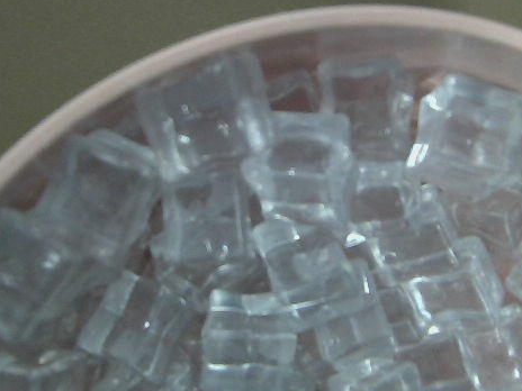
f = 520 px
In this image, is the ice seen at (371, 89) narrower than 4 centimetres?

Yes

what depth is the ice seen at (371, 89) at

12.9 centimetres

